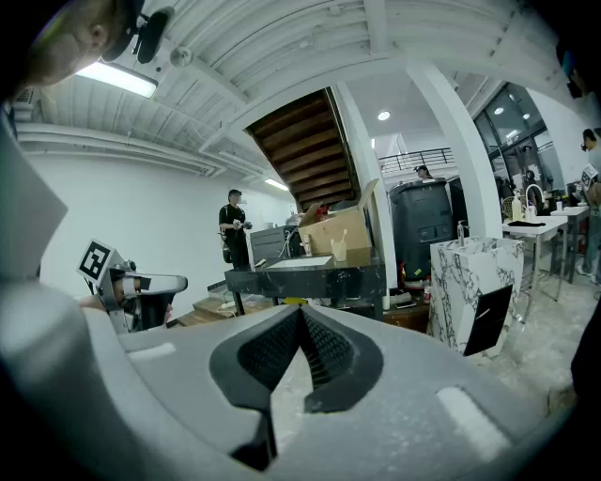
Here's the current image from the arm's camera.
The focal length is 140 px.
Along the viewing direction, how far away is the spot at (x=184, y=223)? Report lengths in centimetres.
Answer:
I'd estimate 201.1 cm.
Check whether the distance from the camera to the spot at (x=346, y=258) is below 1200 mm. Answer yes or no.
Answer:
Yes
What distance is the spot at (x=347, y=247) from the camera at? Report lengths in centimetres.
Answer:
Around 104.5 cm.
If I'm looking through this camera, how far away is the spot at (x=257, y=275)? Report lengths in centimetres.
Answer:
Its depth is about 79.5 cm.
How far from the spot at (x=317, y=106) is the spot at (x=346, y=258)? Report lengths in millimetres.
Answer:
Roughly 1938 mm in a straight line.
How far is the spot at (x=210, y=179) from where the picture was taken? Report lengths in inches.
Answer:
Roughly 97.0 in.
